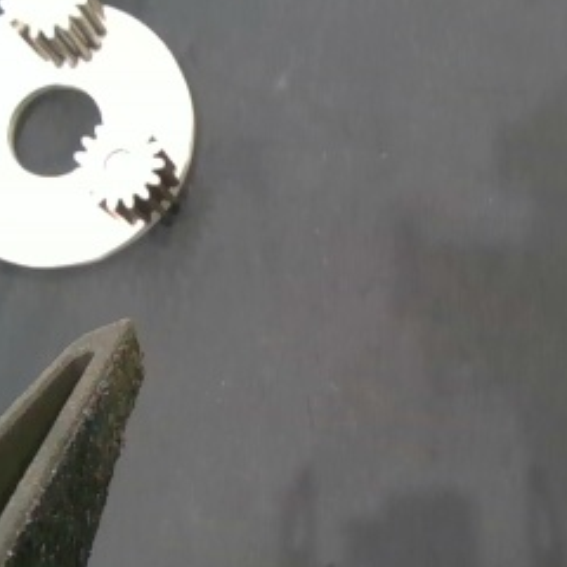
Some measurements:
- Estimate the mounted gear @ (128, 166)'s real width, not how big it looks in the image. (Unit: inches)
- 1.8 in
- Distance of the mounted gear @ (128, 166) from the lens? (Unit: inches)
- 13.6 in
